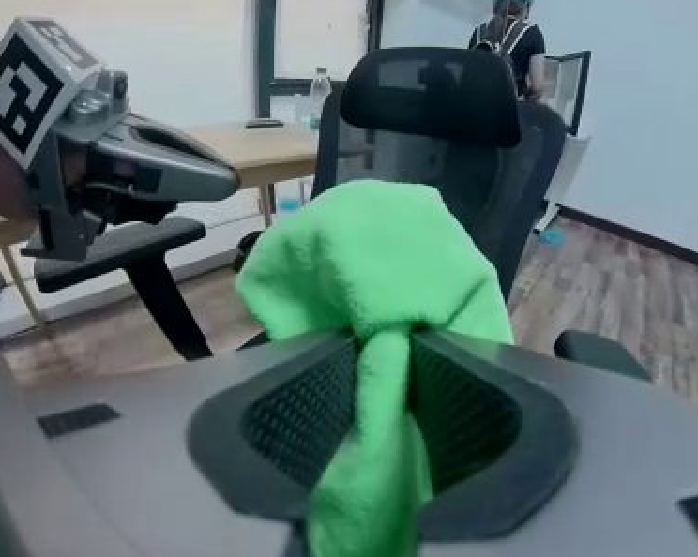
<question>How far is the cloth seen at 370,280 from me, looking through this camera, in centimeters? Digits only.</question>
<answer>11.0</answer>
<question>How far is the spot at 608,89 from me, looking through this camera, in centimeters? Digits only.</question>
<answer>125.2</answer>
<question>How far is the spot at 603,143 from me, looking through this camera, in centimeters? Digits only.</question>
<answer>148.7</answer>
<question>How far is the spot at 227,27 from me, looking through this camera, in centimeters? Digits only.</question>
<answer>110.1</answer>
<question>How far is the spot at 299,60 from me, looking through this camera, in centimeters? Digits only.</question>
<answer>142.3</answer>
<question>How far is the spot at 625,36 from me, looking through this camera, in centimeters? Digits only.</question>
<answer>94.7</answer>
